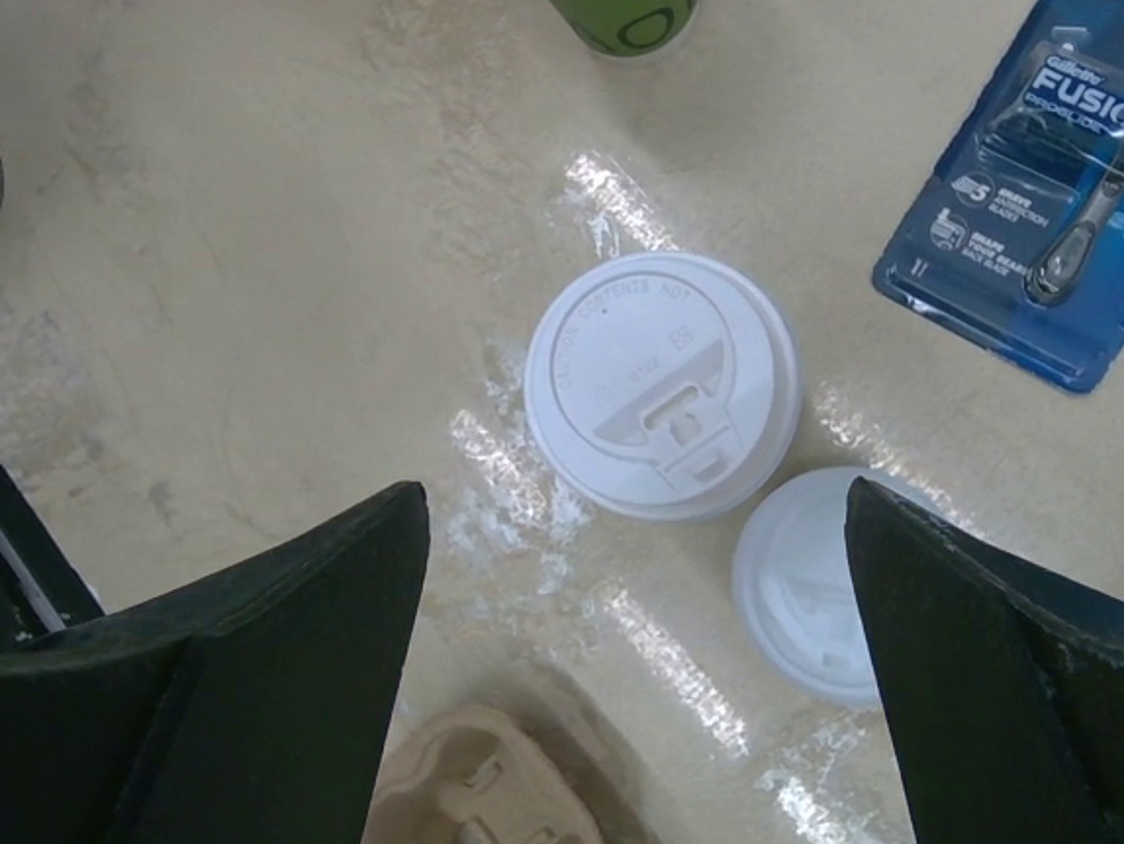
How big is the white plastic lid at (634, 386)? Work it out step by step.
Real size ≈ 8.8 cm
Endpoints: (525, 386), (799, 386)
Size in the image = 799 - 525 = 274 px
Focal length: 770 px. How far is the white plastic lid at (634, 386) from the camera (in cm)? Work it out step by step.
Distance from the camera = focal length × real size / size in the image = 770 × 8.8 / 274 = 24.7 cm
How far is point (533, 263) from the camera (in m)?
0.383
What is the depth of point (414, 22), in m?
0.412
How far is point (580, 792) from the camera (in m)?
0.356
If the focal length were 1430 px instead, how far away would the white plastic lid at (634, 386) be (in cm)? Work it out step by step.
Distance from the camera = focal length × real size / size in the image = 1430 × 8.8 / 274 = 45.9 cm
